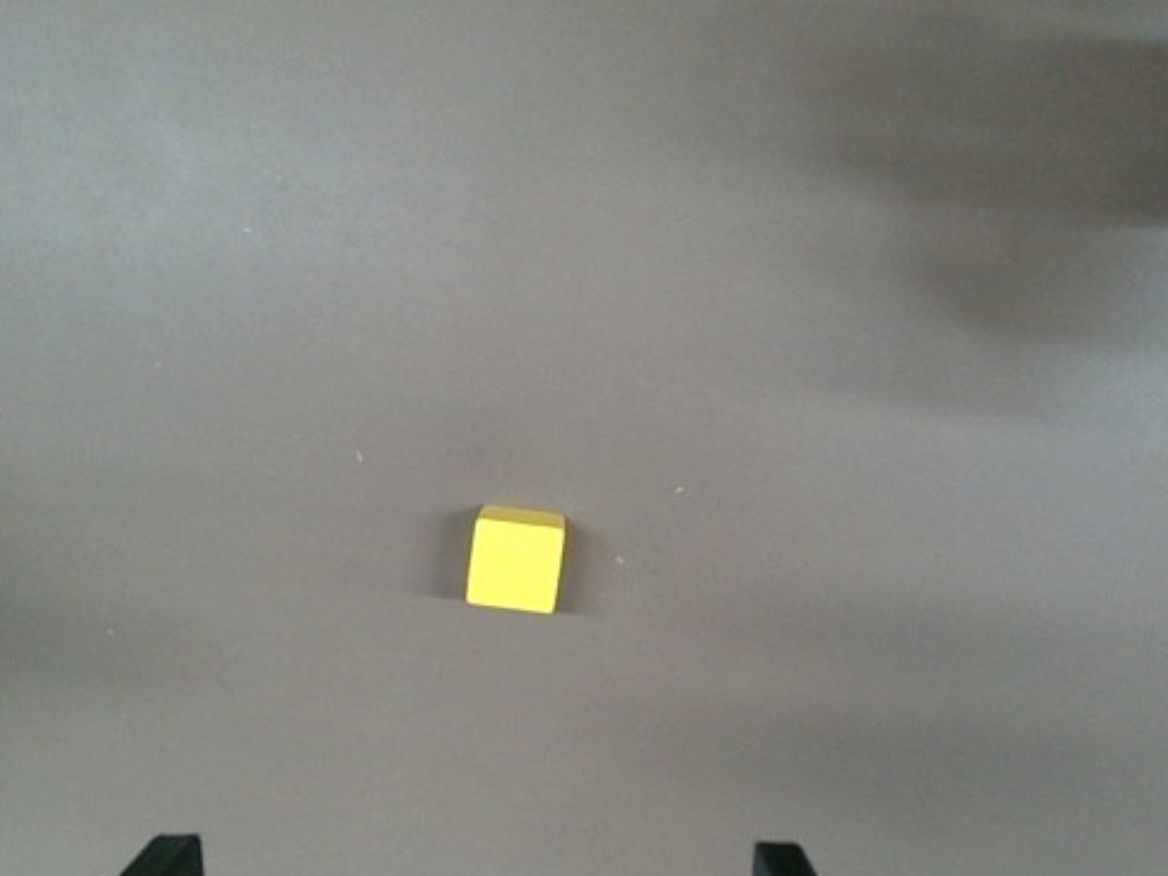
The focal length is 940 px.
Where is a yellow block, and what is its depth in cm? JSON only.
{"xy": [520, 544], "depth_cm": 51.0}
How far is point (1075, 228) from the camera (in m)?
0.53
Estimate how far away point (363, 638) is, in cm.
57.9
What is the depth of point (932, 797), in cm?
59.3
